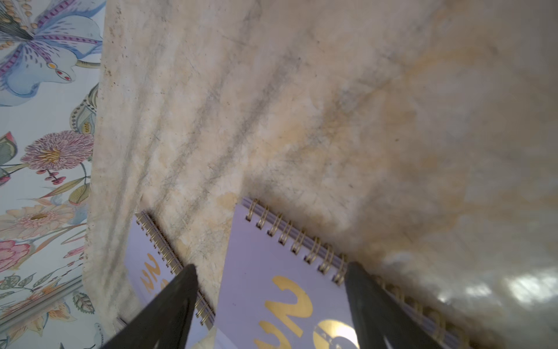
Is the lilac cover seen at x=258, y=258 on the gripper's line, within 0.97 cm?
Nope.
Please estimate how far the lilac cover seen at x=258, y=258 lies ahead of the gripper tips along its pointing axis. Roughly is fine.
About 1 in.
